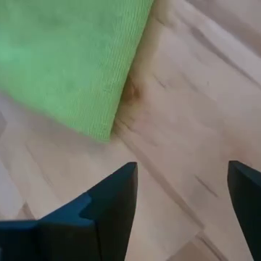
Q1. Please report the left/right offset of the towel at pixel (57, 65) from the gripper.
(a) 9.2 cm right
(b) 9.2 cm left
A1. b

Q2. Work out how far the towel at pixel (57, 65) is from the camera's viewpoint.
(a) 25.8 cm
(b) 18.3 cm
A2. b

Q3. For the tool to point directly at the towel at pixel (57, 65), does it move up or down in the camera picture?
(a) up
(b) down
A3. a

